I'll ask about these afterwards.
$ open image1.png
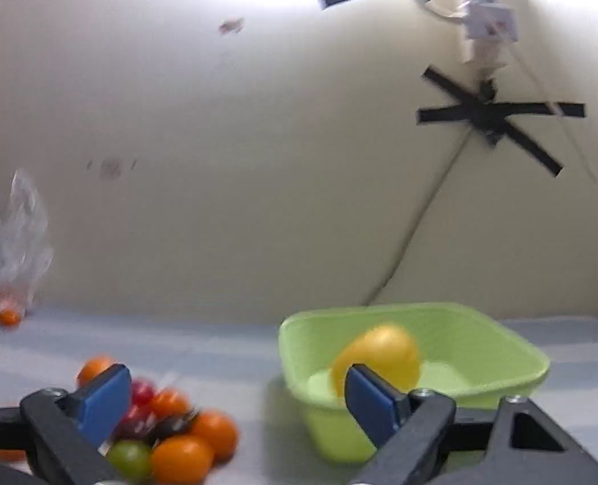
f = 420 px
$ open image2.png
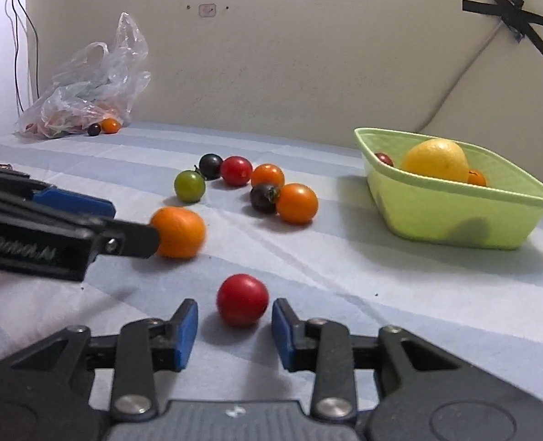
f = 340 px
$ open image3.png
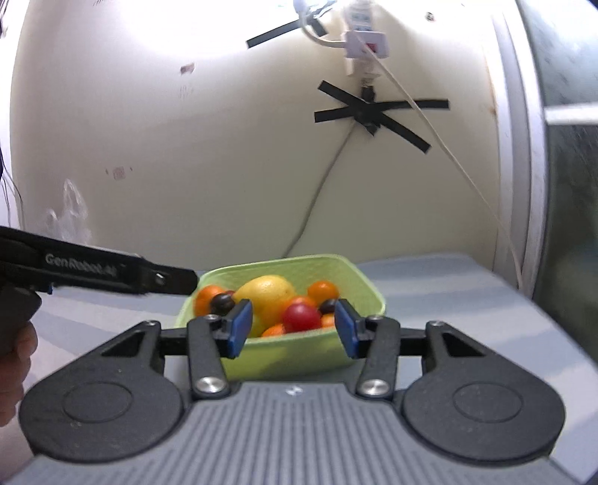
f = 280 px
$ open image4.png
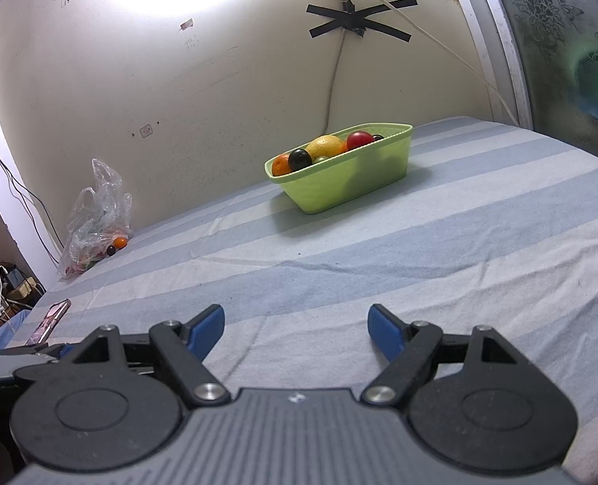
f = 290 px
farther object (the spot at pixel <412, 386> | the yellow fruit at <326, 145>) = yellow fruit at <326, 145>
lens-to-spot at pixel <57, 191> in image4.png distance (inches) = 25.1
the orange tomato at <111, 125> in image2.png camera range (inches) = 20.9
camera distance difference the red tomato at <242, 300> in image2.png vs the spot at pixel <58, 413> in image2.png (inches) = 3.9
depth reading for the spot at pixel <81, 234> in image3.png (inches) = 20.4
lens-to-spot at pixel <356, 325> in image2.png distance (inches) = 6.5
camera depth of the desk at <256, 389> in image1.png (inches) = 12.2
